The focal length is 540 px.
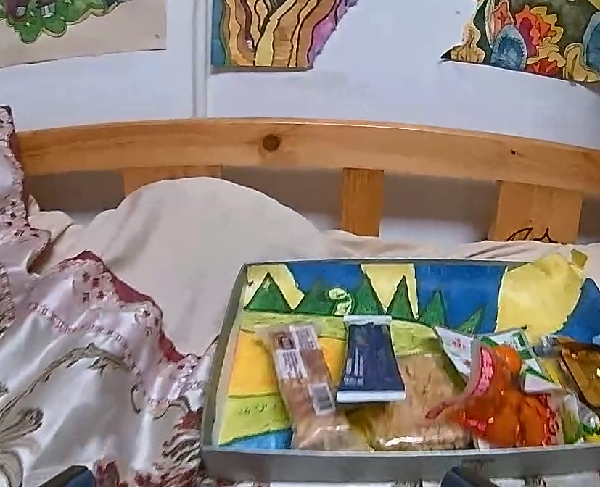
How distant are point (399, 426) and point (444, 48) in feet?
1.616

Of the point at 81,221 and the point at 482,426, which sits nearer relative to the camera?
the point at 482,426

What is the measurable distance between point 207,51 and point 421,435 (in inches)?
20.56

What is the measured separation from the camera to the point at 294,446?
0.340 m

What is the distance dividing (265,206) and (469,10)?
37.2 cm

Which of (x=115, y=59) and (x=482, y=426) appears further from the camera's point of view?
(x=115, y=59)

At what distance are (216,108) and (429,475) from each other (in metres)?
0.510

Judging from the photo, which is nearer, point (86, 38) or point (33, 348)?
point (33, 348)

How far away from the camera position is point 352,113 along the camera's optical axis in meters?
0.670

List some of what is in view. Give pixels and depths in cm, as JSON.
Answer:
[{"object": "grey tray", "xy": [433, 462], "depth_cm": 32.2}]

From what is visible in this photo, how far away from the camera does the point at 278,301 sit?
1.741ft

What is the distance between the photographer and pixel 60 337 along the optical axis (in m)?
0.397

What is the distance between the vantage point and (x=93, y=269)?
0.456 meters

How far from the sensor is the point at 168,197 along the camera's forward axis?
22.35 inches

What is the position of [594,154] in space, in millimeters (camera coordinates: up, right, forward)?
(126, 369, 602)

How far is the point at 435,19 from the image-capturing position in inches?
24.96

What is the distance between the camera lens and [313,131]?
1.996 feet

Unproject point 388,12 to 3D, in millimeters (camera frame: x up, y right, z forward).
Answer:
(296, 112, 633)
